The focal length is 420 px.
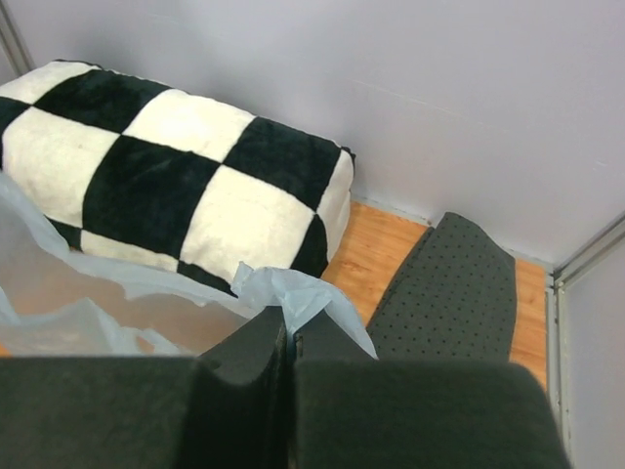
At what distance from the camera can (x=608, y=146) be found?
2.025ft

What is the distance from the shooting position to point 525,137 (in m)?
0.651

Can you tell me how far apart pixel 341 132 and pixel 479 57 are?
26.2 cm

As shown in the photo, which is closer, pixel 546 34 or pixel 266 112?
pixel 546 34

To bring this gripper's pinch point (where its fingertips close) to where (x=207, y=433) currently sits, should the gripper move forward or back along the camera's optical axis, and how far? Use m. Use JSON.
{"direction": "back", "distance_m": 0.110}

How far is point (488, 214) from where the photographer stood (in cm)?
79.3

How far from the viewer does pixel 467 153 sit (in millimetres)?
708

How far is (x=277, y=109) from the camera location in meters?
0.773

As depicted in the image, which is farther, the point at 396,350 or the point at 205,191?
the point at 396,350

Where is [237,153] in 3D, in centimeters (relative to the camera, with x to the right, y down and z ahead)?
(-10.6, -11.5, 59.9)

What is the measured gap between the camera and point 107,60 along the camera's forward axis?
0.817 meters

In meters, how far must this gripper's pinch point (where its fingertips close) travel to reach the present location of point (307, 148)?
0.528

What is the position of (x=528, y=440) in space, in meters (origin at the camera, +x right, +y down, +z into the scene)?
(0.015, 0.015, 0.030)

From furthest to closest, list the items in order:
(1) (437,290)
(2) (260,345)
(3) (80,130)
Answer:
1. (1) (437,290)
2. (3) (80,130)
3. (2) (260,345)

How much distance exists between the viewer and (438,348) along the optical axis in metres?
0.644

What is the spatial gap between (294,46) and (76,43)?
0.459 metres

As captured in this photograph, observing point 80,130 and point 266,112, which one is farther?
point 266,112

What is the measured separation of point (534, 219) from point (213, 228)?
1.898 ft

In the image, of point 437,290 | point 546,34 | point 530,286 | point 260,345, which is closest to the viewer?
point 260,345

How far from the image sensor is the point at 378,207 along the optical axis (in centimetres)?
84.0

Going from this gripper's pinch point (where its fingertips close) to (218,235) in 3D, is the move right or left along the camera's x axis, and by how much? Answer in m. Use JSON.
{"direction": "left", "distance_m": 0.121}

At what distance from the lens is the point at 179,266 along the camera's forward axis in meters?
0.592

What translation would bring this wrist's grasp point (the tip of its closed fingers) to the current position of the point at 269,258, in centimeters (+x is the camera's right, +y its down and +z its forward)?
(-5.3, 1.3, 41.1)

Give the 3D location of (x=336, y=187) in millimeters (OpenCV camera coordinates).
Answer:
(38, -75, 668)

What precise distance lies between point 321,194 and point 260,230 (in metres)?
0.120

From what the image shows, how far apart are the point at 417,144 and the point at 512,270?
285 millimetres

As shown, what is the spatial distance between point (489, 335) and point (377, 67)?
1.507 ft
